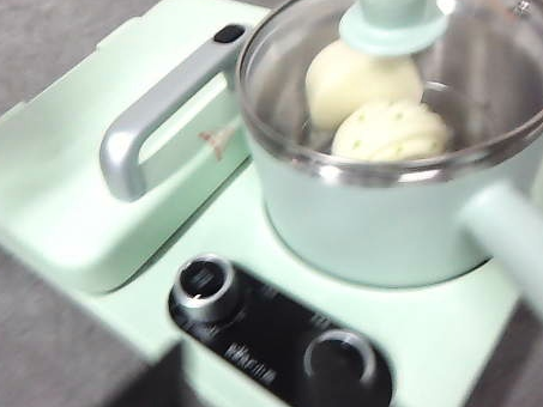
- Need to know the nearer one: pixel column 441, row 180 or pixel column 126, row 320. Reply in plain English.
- Measured from the camera, the closer of pixel column 441, row 180 and pixel column 126, row 320 is pixel column 441, row 180.
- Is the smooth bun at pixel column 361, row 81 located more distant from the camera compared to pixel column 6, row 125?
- no
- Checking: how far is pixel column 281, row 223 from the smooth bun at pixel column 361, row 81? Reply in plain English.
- Pixel column 281, row 223 and the smooth bun at pixel column 361, row 81 are 8.9cm apart.
